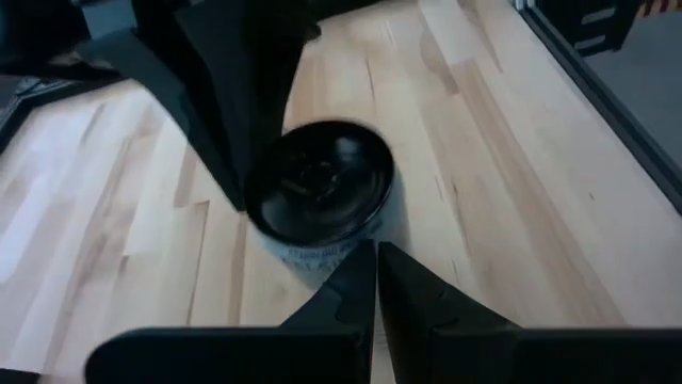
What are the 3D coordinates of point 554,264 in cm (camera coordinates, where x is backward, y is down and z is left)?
(-23.3, 4.7, -14.3)

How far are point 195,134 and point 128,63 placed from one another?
32mm

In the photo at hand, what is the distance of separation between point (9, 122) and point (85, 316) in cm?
41.7

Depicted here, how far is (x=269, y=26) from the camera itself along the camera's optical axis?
0.381 feet

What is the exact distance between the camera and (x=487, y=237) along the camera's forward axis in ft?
0.838

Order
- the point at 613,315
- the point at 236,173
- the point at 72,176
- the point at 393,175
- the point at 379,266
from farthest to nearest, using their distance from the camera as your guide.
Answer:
the point at 72,176
the point at 613,315
the point at 236,173
the point at 393,175
the point at 379,266

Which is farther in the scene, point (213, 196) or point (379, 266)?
point (213, 196)

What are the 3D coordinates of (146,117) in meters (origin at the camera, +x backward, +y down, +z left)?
(-0.460, -0.104, 0.265)

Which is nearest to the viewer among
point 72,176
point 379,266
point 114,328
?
point 379,266

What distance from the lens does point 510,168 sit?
0.934 feet

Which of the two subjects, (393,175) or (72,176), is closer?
(393,175)

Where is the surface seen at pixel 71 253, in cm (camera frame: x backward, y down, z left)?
(-35.1, 6.0, 28.0)

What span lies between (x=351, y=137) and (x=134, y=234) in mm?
309

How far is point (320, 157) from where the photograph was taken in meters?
0.132

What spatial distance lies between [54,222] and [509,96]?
0.504 meters

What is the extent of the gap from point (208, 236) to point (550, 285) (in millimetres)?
280

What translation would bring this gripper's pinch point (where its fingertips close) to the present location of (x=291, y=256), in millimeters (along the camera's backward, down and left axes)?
(-4, 1, 27)

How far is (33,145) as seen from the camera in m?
0.487

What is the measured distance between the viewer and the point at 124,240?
34.5cm

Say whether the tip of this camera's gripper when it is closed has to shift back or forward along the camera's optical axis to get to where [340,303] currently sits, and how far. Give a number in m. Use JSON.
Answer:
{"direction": "back", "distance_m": 0.044}

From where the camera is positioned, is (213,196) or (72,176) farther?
(72,176)

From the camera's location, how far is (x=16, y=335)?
306 mm

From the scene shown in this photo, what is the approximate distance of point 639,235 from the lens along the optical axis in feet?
0.756

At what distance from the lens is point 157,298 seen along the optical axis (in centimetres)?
29.5

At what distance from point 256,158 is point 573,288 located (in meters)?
0.216

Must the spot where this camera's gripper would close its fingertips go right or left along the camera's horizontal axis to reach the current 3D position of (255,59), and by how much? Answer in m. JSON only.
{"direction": "left", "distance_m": 0.040}

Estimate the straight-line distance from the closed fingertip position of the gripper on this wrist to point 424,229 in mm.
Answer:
171
